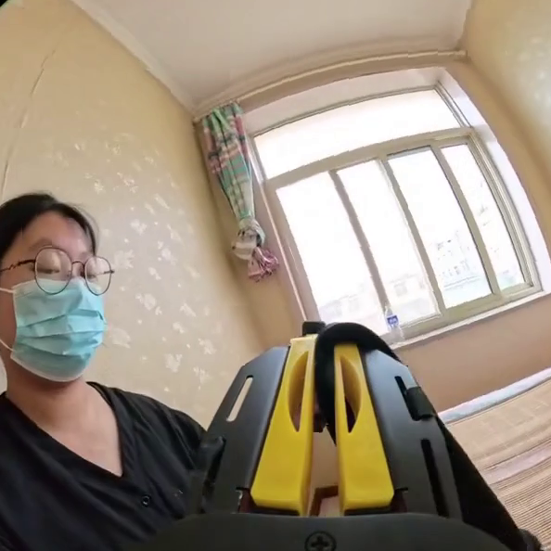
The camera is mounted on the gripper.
Q: Can you tell if point <379, 164> is more than 0.82 m away from the camera?
A: Yep.
Q: What's the distance to point <136, 288> from the camera position (m)? Use a full sentence.
A: Relative to the camera, point <136, 288> sits at a depth of 0.88 m.
Q: I'd like the distance from the camera to point <366, 121>. Measure in m. Use a full sentence.
A: The range from the camera to point <366, 121> is 1.96 m.
Q: Point <389, 195> vs point <148, 364>, which is nearer the lens? Use a full sentence.
A: Between point <389, 195> and point <148, 364>, the one that comes first in depth is point <148, 364>.
